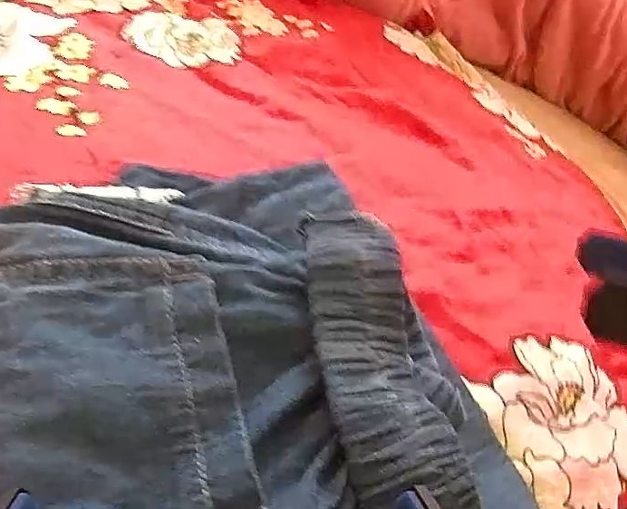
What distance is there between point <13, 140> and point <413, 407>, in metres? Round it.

0.25 metres

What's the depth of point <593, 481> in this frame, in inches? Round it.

9 inches

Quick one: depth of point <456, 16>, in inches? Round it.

28 inches

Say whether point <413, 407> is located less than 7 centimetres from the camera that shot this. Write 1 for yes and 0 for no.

0

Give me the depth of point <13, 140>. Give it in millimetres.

276 millimetres

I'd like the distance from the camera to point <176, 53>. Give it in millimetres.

431 millimetres

